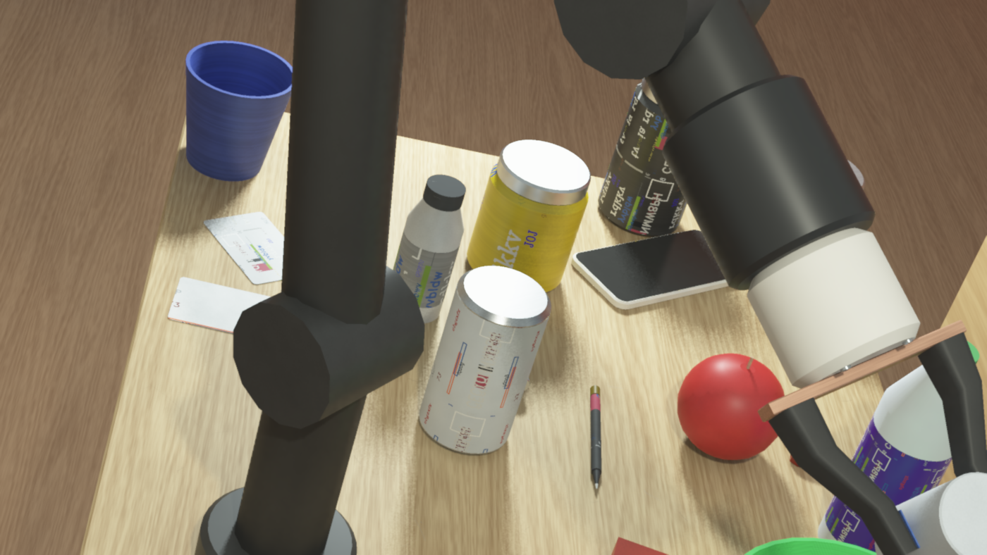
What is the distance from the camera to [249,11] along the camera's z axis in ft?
10.063

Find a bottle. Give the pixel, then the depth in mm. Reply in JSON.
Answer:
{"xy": [432, 243], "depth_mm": 1282}

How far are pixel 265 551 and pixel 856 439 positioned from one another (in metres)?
0.529

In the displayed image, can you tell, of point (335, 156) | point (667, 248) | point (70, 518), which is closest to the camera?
point (335, 156)

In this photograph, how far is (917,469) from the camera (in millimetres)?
1162

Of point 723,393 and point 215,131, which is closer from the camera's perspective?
point 723,393

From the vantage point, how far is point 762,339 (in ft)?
4.687

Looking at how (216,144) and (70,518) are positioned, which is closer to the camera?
(216,144)

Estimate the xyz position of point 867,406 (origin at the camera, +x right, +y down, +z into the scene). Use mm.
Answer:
(300, 103, 1388)

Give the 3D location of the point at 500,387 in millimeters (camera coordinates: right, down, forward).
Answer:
(5, 75, 1176)

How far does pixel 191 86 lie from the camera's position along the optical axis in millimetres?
1376

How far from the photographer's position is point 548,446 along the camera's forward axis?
4.081 ft

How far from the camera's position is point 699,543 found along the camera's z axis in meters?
1.199

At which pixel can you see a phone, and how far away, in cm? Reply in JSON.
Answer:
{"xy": [651, 269], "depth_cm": 145.7}

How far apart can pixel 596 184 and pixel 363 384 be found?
65.7 cm

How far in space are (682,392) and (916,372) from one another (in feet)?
0.593

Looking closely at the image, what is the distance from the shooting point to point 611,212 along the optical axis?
4.946 ft

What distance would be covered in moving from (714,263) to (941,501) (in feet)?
2.521

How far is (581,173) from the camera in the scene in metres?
1.364
